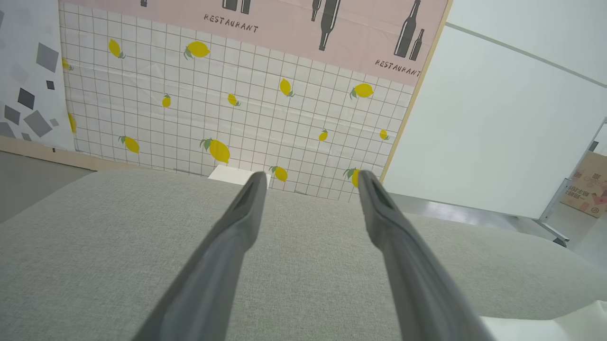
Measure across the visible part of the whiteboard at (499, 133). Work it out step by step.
Real size ≈ 73.7 cm
Edge pixels: (471, 206), (530, 58)
Size in the image = √((530 - 471)² + (206 - 58)²) = 159 px
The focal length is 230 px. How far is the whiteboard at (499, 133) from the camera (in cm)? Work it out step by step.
Distance from the camera = focal length × real size / size in the image = 230 × 73.7 / 159 = 106.6 cm
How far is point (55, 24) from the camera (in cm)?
69.5
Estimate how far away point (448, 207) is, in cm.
122.6
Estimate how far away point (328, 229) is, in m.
0.36
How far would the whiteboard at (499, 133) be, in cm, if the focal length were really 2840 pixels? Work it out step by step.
Distance from the camera = focal length × real size / size in the image = 2840 × 73.7 / 159 = 1316.4 cm
